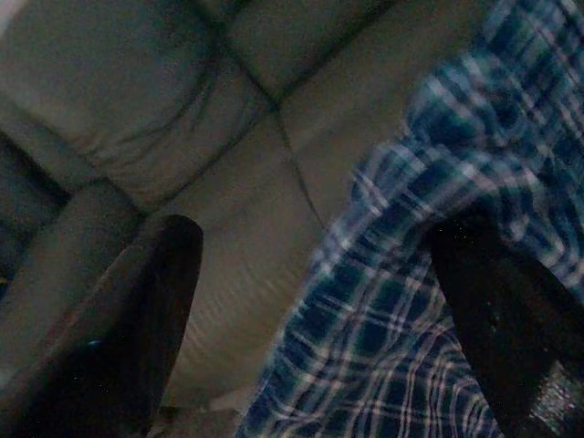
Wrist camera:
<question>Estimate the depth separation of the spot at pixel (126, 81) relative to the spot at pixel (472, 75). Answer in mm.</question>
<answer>Roughly 767 millimeters.</answer>
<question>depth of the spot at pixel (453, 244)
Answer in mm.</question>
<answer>Roughly 87 millimeters.</answer>
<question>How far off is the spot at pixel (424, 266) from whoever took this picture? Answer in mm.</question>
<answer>Roughly 104 millimeters.</answer>
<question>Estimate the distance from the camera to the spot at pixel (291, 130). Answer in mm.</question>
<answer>Roughly 784 millimeters.</answer>
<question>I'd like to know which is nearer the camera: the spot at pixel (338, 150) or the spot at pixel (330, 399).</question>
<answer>The spot at pixel (330, 399).</answer>
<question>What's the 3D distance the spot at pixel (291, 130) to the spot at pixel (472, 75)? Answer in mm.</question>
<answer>Roughly 695 millimeters.</answer>
